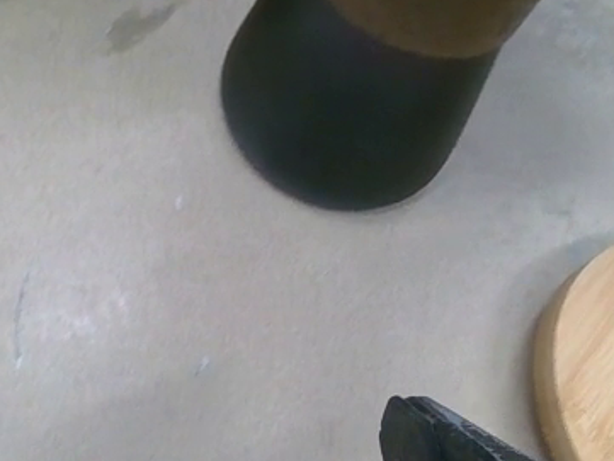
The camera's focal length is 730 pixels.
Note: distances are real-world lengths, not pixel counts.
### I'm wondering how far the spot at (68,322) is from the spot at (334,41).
About 11.4 cm.

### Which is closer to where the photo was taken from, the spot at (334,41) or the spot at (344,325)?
The spot at (334,41).

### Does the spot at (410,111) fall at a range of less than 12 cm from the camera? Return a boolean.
False

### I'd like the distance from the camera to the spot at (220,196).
About 25.5 cm.

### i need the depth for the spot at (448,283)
About 26.7 cm.

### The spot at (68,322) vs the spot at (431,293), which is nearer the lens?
The spot at (68,322).

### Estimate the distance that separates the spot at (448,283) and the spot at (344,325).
About 4.4 cm.

